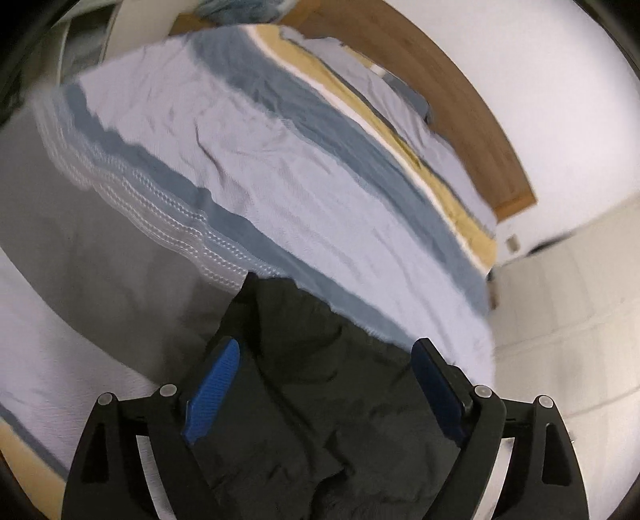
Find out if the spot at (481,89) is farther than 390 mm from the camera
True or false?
True
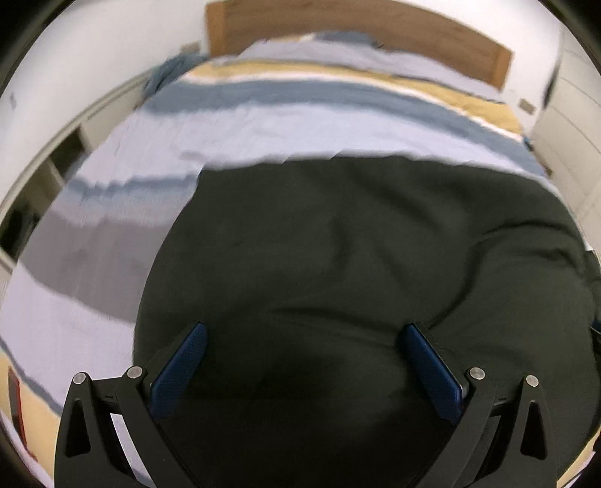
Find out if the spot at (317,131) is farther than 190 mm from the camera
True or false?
True
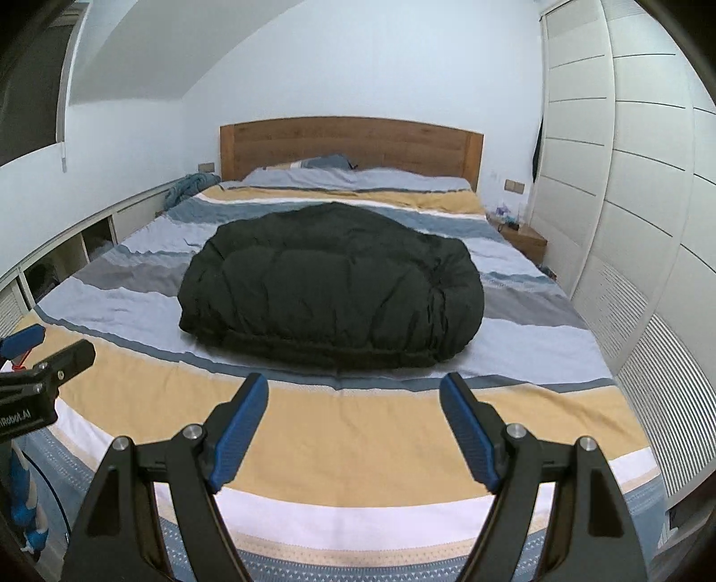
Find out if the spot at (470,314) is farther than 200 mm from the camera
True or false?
True
